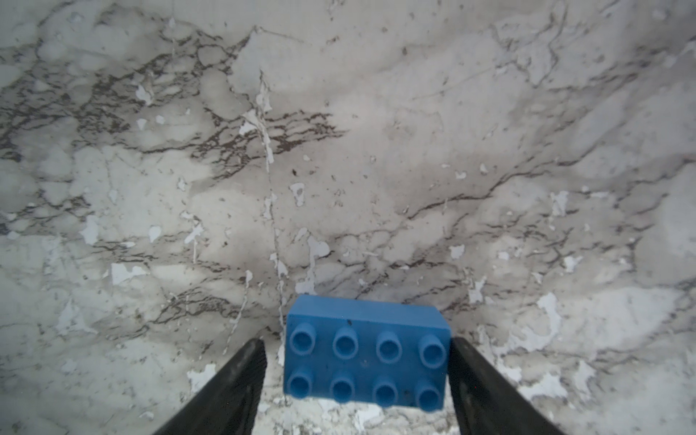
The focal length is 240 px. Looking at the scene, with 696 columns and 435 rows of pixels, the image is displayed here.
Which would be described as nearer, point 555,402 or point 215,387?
point 215,387

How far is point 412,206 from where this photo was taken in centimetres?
10.9

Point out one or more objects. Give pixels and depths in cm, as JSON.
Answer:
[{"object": "long blue brick", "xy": [367, 362], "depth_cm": 9.2}, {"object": "marble table", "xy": [339, 151], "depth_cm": 10.9}]

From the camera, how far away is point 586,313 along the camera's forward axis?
0.11 m

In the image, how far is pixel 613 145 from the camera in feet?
0.34

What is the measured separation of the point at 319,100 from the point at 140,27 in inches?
3.41

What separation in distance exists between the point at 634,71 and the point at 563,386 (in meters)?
0.13

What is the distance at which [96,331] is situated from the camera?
118 mm

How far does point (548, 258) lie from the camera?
0.11 m

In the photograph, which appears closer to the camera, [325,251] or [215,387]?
[215,387]

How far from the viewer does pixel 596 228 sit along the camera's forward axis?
10.7cm

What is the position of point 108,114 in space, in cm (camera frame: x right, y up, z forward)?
(-11.1, 4.4, 11.2)

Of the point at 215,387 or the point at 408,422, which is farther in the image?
the point at 408,422

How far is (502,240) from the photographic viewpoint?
0.357 feet

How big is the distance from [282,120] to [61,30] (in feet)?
0.35

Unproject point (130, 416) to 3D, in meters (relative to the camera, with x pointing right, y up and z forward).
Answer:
(-0.108, -0.092, 0.120)

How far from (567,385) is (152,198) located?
0.21 meters

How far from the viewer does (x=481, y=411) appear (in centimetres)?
6.4
